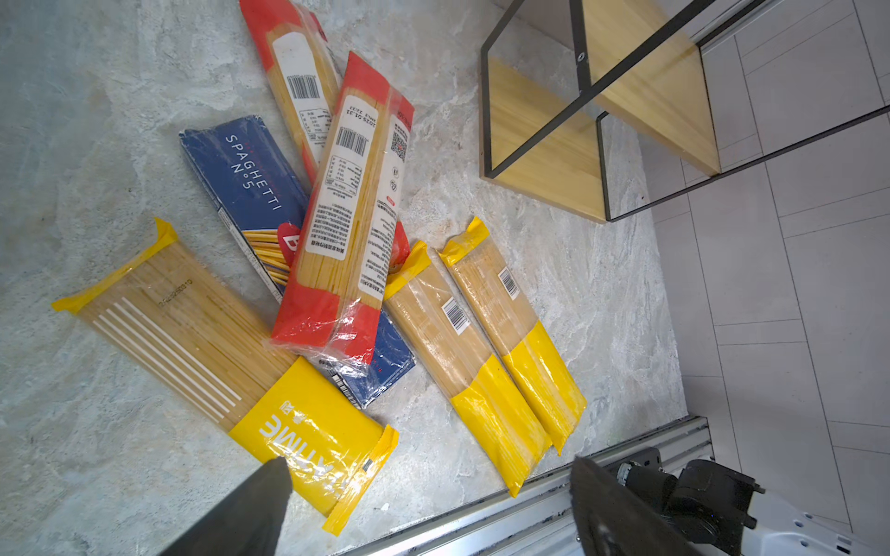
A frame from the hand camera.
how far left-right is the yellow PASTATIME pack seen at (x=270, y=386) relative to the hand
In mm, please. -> Left by 135 mm
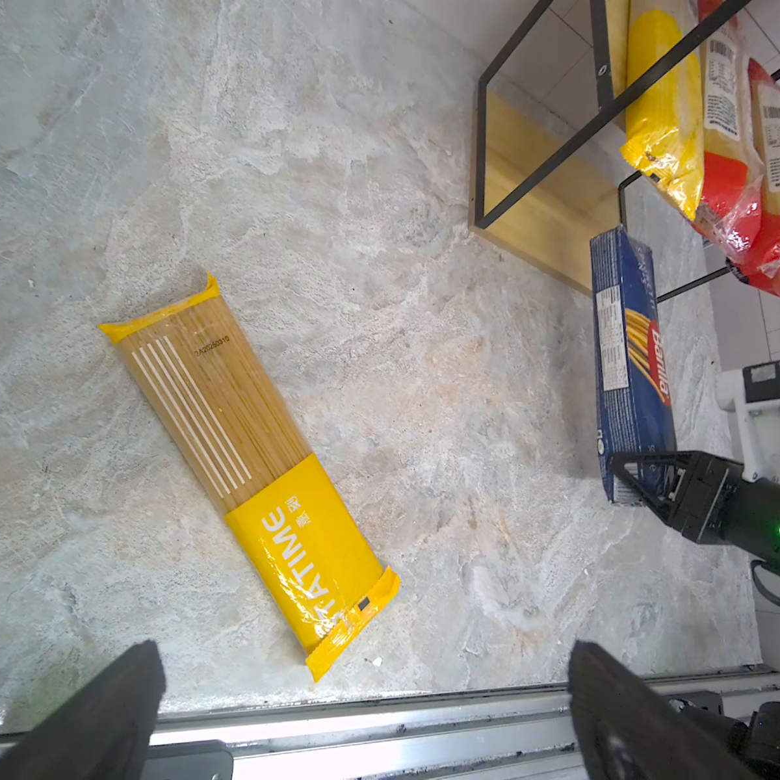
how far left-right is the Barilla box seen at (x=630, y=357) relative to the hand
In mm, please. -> Right by 255 mm
